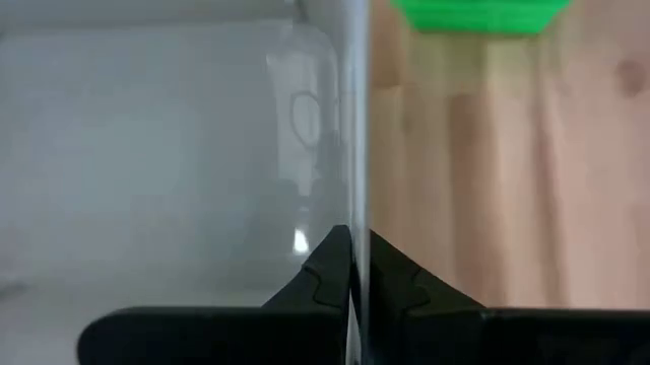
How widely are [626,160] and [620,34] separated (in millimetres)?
115

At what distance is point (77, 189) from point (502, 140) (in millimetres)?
337

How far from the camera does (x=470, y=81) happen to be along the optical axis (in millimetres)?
329

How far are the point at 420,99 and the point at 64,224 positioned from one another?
0.317 metres

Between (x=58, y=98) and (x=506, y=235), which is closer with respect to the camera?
(x=58, y=98)

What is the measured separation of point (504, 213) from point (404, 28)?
0.742 ft

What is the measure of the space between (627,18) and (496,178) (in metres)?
0.179

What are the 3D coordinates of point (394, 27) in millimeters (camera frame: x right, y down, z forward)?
(76, -180, 373)

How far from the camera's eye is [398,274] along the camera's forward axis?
0.235ft

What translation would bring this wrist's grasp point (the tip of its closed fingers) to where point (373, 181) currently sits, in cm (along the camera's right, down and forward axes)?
(3.8, -2.2, 23.8)

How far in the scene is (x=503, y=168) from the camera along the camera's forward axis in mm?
304

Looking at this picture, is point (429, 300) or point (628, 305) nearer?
point (429, 300)

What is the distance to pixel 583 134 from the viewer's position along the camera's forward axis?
11.20 inches

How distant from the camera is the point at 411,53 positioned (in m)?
0.359

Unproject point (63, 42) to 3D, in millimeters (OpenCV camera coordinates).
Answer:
(-163, -88, 200)

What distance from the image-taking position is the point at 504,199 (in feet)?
0.980

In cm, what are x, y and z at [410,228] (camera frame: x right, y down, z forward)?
(8.2, 4.3, 32.5)

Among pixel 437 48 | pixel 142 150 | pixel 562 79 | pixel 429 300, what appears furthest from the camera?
pixel 437 48

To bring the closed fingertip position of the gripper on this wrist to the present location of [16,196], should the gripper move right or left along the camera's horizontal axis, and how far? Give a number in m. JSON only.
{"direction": "left", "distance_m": 0.195}

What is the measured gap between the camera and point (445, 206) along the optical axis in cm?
31.7

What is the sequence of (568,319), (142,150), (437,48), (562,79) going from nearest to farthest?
(568,319), (142,150), (562,79), (437,48)

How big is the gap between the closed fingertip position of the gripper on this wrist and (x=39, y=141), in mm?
209

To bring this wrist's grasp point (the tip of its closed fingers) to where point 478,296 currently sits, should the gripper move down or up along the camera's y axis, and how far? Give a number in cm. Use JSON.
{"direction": "down", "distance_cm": 8.1}

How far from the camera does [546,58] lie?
0.307m

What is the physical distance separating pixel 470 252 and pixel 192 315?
0.308m

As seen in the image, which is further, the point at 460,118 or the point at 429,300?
the point at 460,118

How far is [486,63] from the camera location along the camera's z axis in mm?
326
